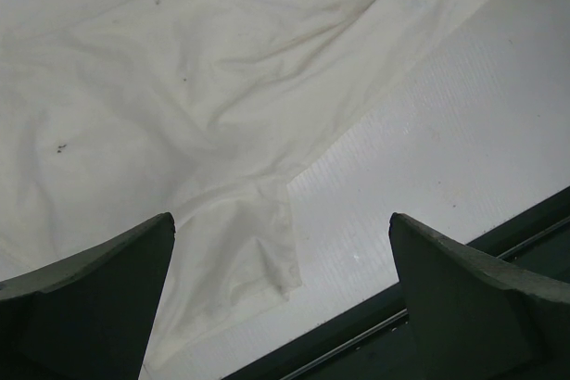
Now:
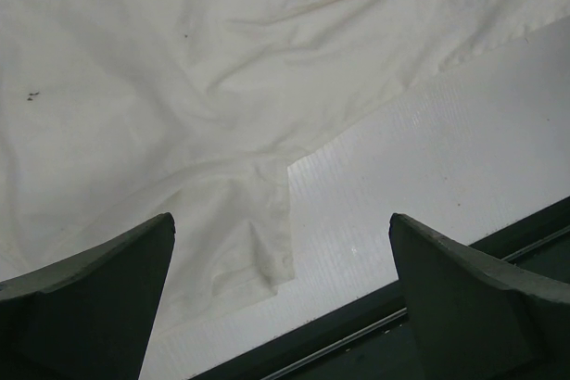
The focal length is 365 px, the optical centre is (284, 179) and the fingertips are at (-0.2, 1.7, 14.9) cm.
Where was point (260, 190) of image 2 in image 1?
[264, 209]
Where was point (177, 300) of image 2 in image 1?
[200, 312]
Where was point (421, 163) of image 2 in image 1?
[414, 169]
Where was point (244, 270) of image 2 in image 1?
[257, 280]
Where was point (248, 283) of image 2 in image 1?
[262, 292]
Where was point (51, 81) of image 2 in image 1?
[75, 133]
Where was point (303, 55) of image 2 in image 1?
[291, 82]
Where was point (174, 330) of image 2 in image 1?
[200, 338]
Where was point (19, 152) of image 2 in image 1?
[54, 197]
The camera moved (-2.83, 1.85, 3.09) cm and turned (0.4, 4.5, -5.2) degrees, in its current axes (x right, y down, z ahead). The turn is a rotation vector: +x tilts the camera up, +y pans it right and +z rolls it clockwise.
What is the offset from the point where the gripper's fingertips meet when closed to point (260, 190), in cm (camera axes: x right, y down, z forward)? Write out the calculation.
Match in image 1: (264, 209)
Lens distortion: small
With the camera's turn undone = (264, 209) rotated by (-0.4, -4.5, 5.2) degrees = (232, 209)
Parallax in x = 232 - 260 = -28 px
Pixels from centre = 232 - 284 = -52 px
Depth = (focal length · move right - pixels from centre · move ahead) / parallax = (365 · (-2.83) - (-52) · 3.09) / (-28) = (-1032.95 - (-160.68)) / (-28) = -872.27 / (-28) = 31.2 cm
Right of the camera = (x - centre x) · depth / focal length = (260 - 284) · 31.2 / 365 = -2.1 cm
Down from the camera = (y - centre y) · depth / focal length = (190 - 179) · 31.2 / 365 = 0.9 cm
From the fingertips = (right, down, depth) - fingertips = (-2.1, 0.9, 31.2) - (-0.2, 1.7, 14.9) = (-1.9, -0.8, 16.3) cm
Would closing now pinch that exact spot? no
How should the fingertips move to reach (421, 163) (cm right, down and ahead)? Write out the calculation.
Match in image 1: (414, 169)
Lens distortion: small
With the camera's turn undone = (414, 169) rotated by (-0.4, -4.5, 5.2) degrees = (383, 182)
Parallax in x = 383 - 421 = -38 px
Pixels from centre = 383 - 284 = 99 px
Depth = (focal length · move right - pixels from centre · move ahead) / parallax = (365 · (-2.83) - 99 · 3.09) / (-38) = (-1032.95 - 305.91) / (-38) = -1338.86 / (-38) = 35.2 cm
Right of the camera = (x - centre x) · depth / focal length = (421 - 284) · 35.2 / 365 = 13.2 cm
Down from the camera = (y - centre y) · depth / focal length = (163 - 179) · 35.2 / 365 = -1.5 cm
From the fingertips = (right, down, depth) - fingertips = (13.2, -1.5, 35.2) - (-0.2, 1.7, 14.9) = (13.4, -3.2, 20.3) cm
Would closing now pinch that exact spot? no
